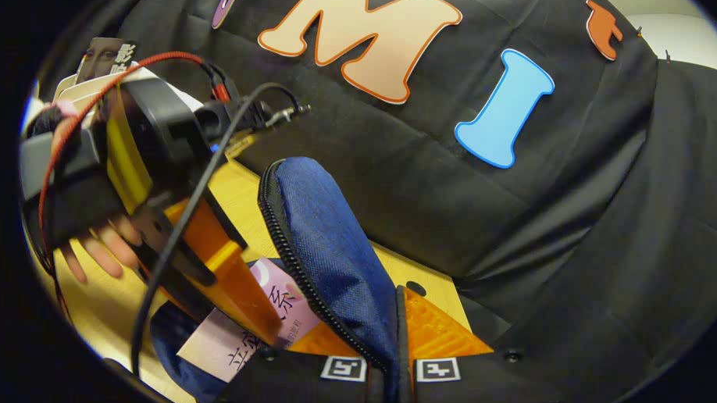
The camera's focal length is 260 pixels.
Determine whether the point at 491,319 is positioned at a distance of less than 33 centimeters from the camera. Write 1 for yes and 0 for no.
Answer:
0
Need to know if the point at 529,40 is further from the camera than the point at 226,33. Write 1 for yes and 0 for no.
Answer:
0
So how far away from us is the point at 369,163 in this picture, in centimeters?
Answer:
50.4 centimeters
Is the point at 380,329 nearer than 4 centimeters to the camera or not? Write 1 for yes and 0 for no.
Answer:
0
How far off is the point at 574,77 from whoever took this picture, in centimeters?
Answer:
35.6 centimeters
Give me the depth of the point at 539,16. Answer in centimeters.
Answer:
30.1 centimeters
